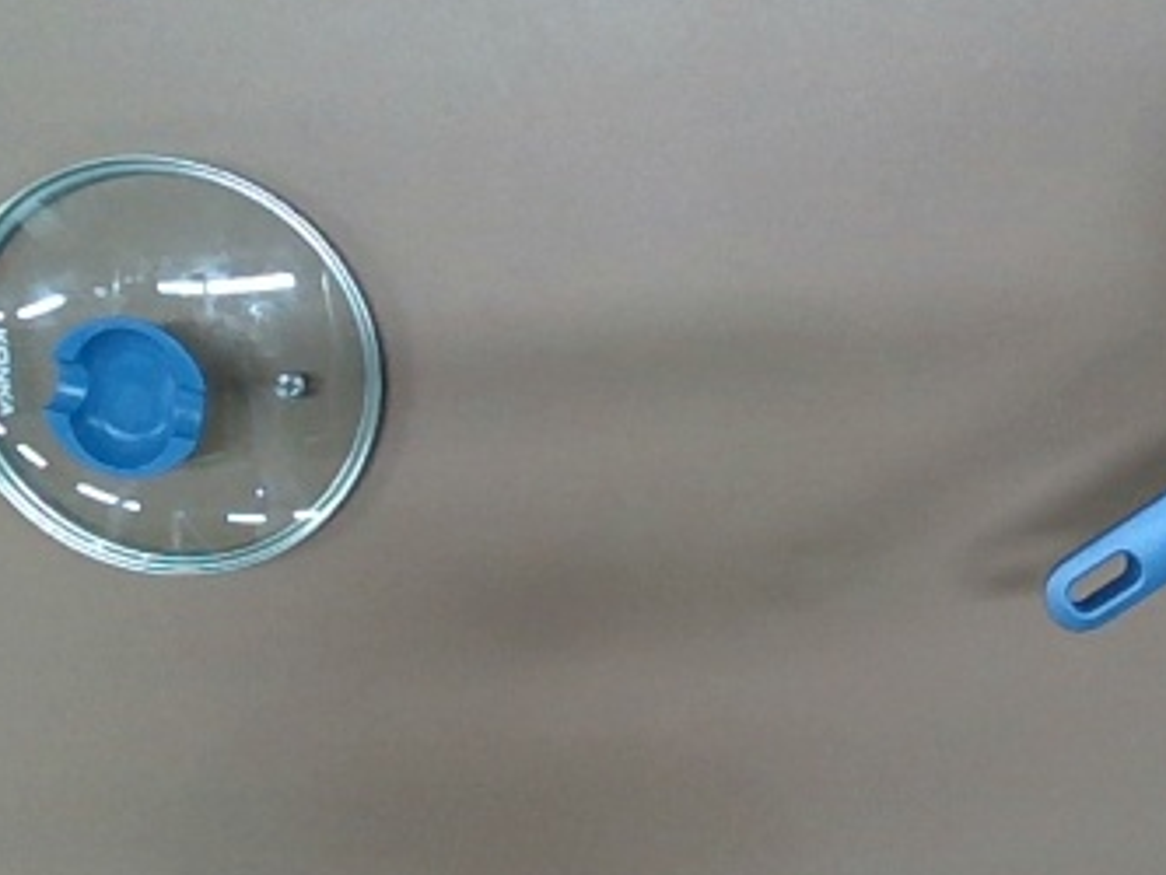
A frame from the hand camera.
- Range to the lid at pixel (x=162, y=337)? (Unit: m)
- That's 0.49 meters.
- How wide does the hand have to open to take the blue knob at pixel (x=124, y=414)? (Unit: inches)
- Something like 2 inches.
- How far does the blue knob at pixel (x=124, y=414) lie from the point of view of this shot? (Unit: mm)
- Roughly 506 millimeters.
